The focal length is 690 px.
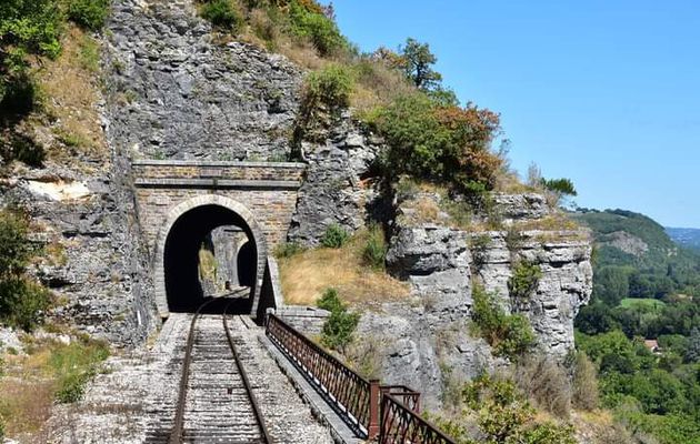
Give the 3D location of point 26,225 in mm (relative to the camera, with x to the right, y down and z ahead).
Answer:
(-8984, 108, 19031)

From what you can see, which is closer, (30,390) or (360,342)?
(30,390)

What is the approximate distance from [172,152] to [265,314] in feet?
29.8

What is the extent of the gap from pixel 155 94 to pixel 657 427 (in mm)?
35906

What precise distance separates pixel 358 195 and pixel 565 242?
8.69m

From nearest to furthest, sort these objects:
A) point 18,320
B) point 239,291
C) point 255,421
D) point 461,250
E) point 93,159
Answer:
point 255,421, point 18,320, point 93,159, point 461,250, point 239,291

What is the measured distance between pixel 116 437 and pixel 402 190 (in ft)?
59.9

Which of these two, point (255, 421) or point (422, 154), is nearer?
point (255, 421)

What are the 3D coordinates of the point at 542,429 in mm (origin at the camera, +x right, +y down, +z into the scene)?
(3486, 3747, 12406)

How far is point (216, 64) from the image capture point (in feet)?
106

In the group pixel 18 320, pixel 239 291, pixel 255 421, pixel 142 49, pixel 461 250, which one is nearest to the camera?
pixel 255 421

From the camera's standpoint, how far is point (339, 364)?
12.9 m

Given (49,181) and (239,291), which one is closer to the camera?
(49,181)

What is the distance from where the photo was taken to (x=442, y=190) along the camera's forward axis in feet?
92.5

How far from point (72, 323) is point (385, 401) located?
38.8ft

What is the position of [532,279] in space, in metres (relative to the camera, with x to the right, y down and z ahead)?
(7.15, 2.24, 26.84)

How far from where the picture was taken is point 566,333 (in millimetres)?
27031

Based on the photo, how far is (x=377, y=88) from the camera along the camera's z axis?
34.0m

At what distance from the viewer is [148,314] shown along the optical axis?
24.3 metres

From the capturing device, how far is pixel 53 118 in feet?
72.0

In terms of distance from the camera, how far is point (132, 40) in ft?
103

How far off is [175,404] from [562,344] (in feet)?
59.0

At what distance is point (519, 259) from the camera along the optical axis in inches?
1075
